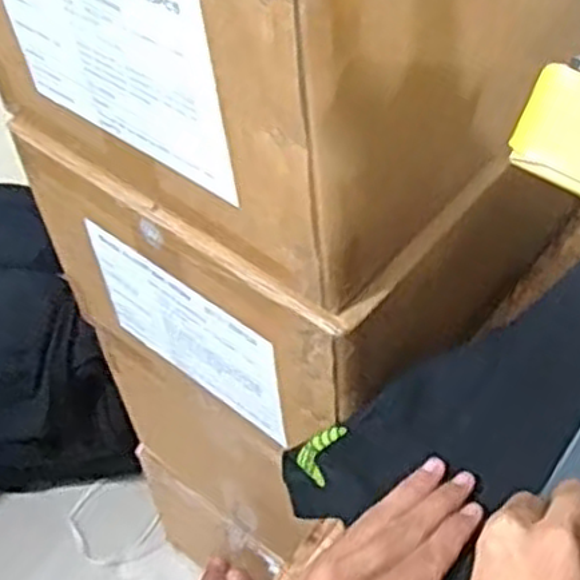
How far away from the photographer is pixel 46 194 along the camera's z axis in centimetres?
75.7

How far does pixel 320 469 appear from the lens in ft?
2.030

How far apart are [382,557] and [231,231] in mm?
222

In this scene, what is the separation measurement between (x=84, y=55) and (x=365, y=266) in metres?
0.223

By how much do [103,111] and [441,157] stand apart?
0.744 ft

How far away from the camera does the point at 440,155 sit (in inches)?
22.00

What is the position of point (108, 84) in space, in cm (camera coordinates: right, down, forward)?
(-11.6, -13.2, 54.9)

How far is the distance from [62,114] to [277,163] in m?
0.243

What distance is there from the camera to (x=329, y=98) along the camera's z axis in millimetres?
425

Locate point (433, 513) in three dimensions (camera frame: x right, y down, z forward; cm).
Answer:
(7.8, 11.9, 48.1)

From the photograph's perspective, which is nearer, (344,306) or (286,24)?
(286,24)

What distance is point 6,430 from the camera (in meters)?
1.034

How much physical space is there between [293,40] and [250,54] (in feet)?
0.108

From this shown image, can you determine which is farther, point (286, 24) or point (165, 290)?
point (165, 290)

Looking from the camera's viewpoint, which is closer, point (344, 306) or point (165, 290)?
point (344, 306)

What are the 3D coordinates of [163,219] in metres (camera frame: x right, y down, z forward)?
(-0.090, -0.051, 0.620)

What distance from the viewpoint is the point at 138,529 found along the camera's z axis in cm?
126.6

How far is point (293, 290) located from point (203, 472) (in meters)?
0.529

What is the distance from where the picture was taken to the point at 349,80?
0.430m

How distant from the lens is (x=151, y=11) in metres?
0.461

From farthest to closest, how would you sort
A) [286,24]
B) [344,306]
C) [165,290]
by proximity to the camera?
1. [165,290]
2. [344,306]
3. [286,24]

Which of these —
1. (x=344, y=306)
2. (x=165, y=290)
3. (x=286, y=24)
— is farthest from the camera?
(x=165, y=290)

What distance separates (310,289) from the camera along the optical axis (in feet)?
1.772
